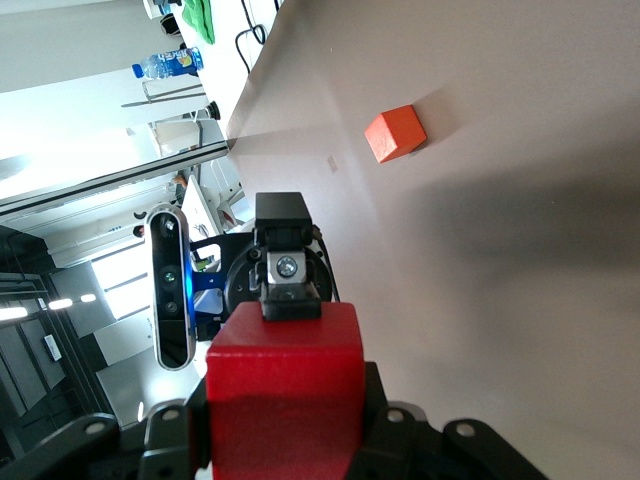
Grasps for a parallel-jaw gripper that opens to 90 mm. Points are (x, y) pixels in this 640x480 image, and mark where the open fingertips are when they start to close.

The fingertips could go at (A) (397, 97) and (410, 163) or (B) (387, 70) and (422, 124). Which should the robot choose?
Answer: A

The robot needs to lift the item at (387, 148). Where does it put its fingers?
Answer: [[386, 104], [418, 157]]

